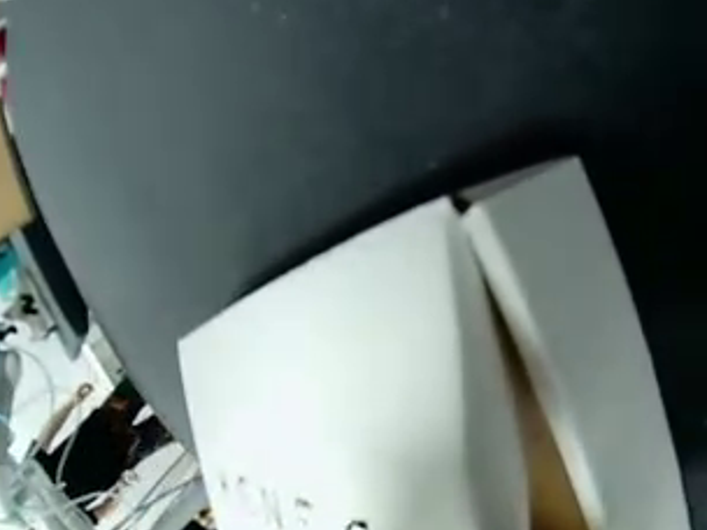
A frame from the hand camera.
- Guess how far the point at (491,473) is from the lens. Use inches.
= 3.1
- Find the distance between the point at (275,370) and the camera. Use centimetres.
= 13.6
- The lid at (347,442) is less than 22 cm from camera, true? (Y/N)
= Y
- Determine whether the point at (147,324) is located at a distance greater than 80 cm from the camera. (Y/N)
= N
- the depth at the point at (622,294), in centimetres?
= 9.4
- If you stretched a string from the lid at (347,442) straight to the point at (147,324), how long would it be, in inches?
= 14.8
